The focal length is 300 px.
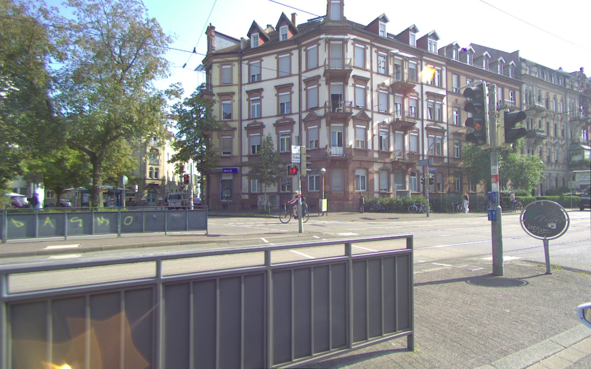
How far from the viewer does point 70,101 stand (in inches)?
623

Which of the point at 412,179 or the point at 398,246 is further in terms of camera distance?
the point at 412,179

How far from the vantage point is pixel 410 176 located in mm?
31093

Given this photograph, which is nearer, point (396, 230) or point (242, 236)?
point (242, 236)

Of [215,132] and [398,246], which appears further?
[215,132]

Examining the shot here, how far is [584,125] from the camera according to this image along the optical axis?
49.5 m

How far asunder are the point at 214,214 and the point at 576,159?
2056 inches

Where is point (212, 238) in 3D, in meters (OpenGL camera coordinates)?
(-2.69, -1.57, -9.57)

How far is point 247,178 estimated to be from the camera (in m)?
31.0

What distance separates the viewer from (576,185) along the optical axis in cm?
3990

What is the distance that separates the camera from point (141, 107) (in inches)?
595

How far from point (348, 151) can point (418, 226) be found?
13.6 meters

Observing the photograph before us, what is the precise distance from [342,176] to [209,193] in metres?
15.0

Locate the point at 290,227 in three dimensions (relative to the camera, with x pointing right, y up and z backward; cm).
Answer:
(-33, -169, -1313)

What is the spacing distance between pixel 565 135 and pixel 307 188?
44.5m

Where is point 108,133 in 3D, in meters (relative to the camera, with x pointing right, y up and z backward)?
(-10.08, 2.75, -16.17)

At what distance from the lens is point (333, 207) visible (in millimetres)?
26604

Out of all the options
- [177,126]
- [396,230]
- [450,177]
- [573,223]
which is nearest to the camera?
[396,230]

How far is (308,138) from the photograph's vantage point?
2836 centimetres

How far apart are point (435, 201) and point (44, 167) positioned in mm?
39003

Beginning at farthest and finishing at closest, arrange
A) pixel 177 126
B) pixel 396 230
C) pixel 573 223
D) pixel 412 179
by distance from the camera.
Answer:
1. pixel 412 179
2. pixel 177 126
3. pixel 573 223
4. pixel 396 230

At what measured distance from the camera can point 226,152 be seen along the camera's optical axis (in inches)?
1251

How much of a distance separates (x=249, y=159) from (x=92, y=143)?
1408 centimetres
